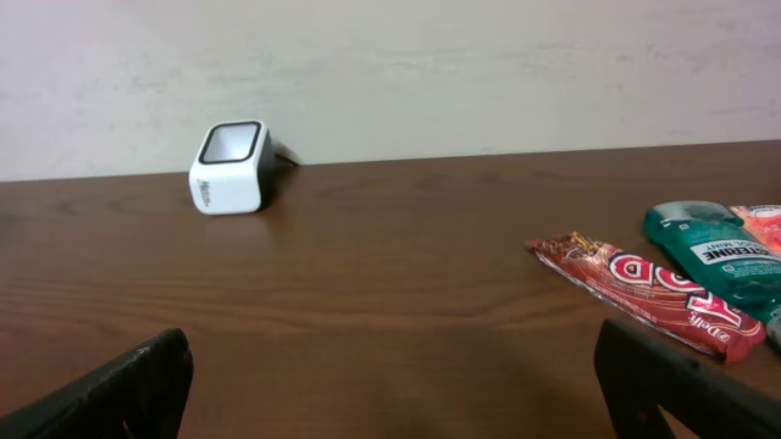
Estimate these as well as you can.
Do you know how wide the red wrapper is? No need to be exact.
~42 mm
